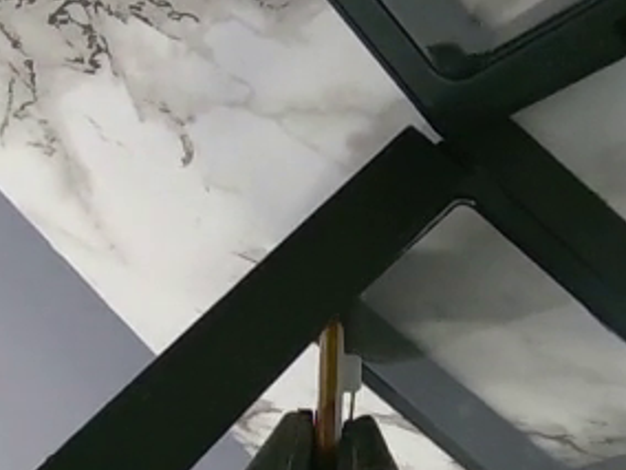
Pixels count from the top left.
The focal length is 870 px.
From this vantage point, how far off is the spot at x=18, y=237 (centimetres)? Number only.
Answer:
26
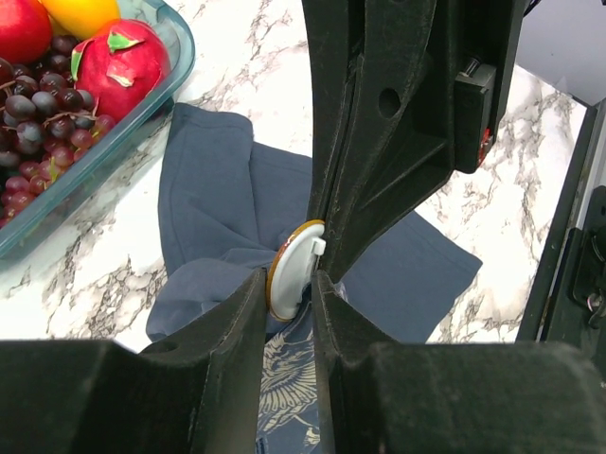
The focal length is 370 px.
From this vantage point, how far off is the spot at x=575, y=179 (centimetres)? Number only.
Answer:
55
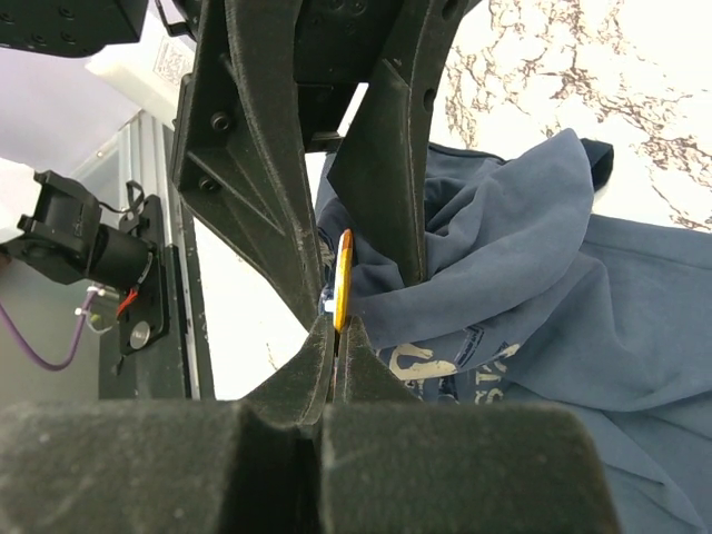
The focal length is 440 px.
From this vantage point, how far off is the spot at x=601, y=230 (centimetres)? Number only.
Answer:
27
